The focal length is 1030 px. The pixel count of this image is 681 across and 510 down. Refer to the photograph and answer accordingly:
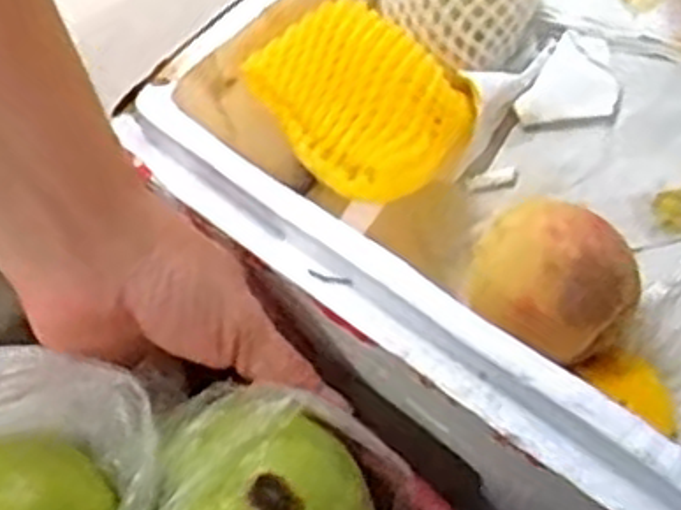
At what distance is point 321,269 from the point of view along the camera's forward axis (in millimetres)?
383

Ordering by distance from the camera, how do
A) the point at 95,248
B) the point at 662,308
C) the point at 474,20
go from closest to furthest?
the point at 95,248
the point at 662,308
the point at 474,20

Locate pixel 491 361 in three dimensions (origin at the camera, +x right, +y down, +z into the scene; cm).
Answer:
(5.0, 3.5, 33.8)

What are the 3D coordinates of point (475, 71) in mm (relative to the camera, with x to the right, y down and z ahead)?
(62, -84, 468)

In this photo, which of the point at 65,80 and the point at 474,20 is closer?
the point at 65,80

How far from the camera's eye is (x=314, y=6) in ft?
1.44

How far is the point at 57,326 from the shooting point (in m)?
0.36

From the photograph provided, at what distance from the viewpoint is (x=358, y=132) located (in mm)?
407

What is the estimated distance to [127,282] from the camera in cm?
35.5

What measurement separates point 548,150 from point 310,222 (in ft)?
0.47

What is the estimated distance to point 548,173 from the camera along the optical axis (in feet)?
1.52

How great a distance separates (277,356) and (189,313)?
39 mm

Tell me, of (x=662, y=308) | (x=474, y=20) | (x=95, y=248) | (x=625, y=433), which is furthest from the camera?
(x=474, y=20)

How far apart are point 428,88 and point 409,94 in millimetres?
11

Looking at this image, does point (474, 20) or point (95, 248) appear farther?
point (474, 20)

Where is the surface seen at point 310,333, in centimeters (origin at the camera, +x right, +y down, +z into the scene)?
(-1.2, 3.1, 40.4)

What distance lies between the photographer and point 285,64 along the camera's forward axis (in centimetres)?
42.6

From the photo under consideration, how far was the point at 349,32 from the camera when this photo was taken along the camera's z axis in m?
0.43

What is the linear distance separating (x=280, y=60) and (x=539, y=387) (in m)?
0.18

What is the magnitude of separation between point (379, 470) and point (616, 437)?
4.29 inches

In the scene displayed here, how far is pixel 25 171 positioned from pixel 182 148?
3.65 inches

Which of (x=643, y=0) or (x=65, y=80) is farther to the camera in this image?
(x=643, y=0)

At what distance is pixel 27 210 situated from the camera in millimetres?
334
